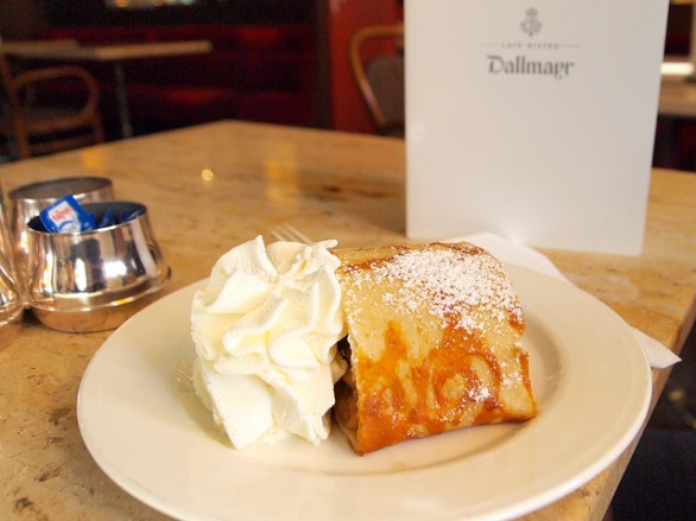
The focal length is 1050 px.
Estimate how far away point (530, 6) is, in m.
0.575
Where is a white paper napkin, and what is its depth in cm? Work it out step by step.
Location: (549, 268)
Edges: (468, 235), (677, 361)
Span in pixels = √((677 - 468)² + (361 - 235)²) = 244 px
Physical span ≈ 13.8 cm
Distance from the camera = focal length · physical span / span in pixels = 1050 · 13.8 / 244 = 59.4 cm
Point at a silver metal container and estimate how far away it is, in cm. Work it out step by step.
Location: (94, 271)
Edges: (25, 297), (158, 246)
Span in pixels = √((158 - 25)² + (297 - 246)²) = 142 px
Physical span ≈ 7.1 cm
Distance from the camera = focal length · physical span / span in pixels = 1050 · 7.1 / 142 = 52.5 cm
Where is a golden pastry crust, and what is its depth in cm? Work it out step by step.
Location: (429, 343)
Edges: (419, 436), (441, 243)
Span in pixels = √((441 - 419)² + (436 - 243)²) = 194 px
Physical span ≈ 7.9 cm
Distance from the camera = focal length · physical span / span in pixels = 1050 · 7.9 / 194 = 42.8 cm
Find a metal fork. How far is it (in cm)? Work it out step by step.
Location: (290, 234)
Edges: (273, 229), (312, 241)
Span in pixels = √((312 - 273)² + (241 - 229)²) = 41 px
Physical span ≈ 2.5 cm
Distance from the camera = focal length · physical span / span in pixels = 1050 · 2.5 / 41 = 64.0 cm
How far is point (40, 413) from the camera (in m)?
0.466
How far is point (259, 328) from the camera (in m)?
0.418
